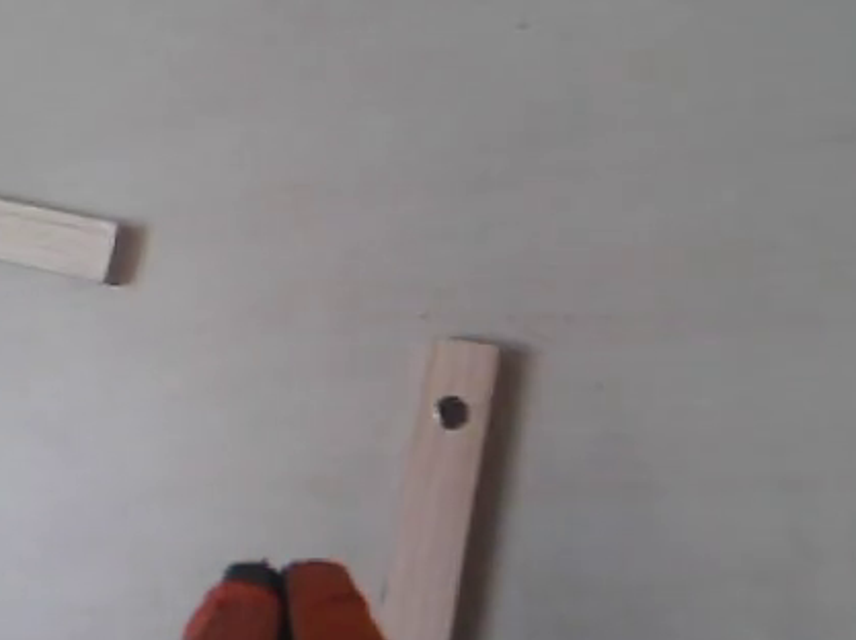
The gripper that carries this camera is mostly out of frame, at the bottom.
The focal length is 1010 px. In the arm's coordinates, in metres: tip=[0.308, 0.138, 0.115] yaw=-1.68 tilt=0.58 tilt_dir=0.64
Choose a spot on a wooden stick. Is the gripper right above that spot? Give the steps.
Wooden stick: pixel (419, 604)
Going straight down, the gripper lands at: (506, 531)
Error right in the image ≈ -0.021 m
Error up in the image ≈ -0.019 m
Image right, in the arm's axes = (cos(yaw), sin(yaw)) = (cos(-1.68), sin(-1.68)) = (-0.109, -0.994)
Image up, in the arm's axes = (-sin(yaw), cos(yaw)) = (0.994, -0.109)
Move = error right × image right + error up × image up = -0.021 × (-0.109, -0.994) + (-0.019) × (0.994, -0.109) = (-0.017, 0.023) m
Target = tip + move = (0.308, 0.138) + (-0.017, 0.023) = (0.291, 0.161) m
Distance to move = √((-0.017)² + 0.023²) = 0.029 m
Lined up (within 0.02 m)? 0.029 ≥ 0.02, so no
